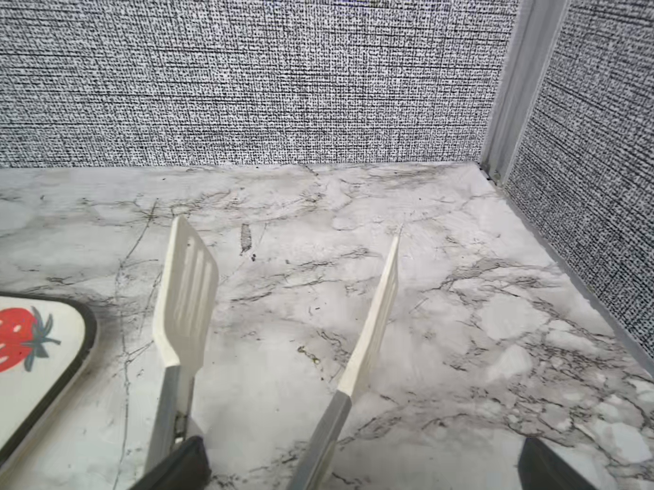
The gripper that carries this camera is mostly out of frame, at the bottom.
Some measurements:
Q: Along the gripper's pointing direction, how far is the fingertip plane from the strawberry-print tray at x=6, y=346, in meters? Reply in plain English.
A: In the pointing direction, the distance still to close between the jaws and the strawberry-print tray at x=6, y=346 is 0.103 meters.
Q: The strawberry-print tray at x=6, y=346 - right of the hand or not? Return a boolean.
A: false
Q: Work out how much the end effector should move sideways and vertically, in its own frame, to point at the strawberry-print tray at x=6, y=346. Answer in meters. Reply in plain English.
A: The in-plane displacement from the gripper axis to the strawberry-print tray at x=6, y=346 amounts to 0.241 meters left and 0.042 meters down.
